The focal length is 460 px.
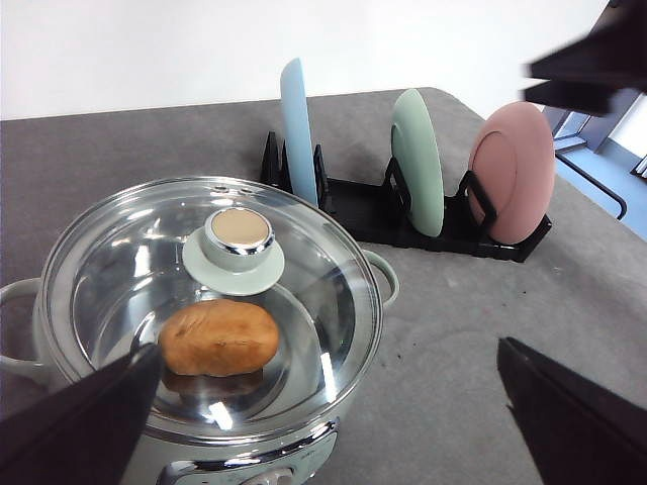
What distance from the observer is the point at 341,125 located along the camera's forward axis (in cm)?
87.4

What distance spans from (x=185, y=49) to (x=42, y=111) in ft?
0.73

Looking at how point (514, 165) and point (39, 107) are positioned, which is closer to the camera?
point (514, 165)

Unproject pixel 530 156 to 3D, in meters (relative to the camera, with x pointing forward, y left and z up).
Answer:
(0.569, -0.239, 0.106)

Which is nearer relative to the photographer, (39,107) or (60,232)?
(60,232)

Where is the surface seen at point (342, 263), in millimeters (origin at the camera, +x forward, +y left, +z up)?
(408, -5, -19)

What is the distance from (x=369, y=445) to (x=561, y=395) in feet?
1.23

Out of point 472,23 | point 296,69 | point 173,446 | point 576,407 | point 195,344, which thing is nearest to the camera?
point 576,407

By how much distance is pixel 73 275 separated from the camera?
1.064 feet

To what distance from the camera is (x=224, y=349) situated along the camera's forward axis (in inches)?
13.99

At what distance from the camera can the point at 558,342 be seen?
603mm

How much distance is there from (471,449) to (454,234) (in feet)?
1.05

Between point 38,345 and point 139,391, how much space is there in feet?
0.77

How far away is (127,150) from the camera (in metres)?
0.65

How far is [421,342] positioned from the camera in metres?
0.54

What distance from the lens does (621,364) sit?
1.984 feet

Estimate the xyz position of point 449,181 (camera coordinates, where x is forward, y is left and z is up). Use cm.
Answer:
(82.7, -20.3, 10.9)

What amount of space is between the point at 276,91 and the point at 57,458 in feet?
2.82

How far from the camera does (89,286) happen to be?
34.6 centimetres

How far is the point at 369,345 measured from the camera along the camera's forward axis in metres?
0.34

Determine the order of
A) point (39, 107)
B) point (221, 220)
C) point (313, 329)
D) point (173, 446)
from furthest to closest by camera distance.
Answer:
1. point (39, 107)
2. point (313, 329)
3. point (221, 220)
4. point (173, 446)

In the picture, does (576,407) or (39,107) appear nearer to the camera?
(576,407)

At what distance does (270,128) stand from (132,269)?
1.531ft
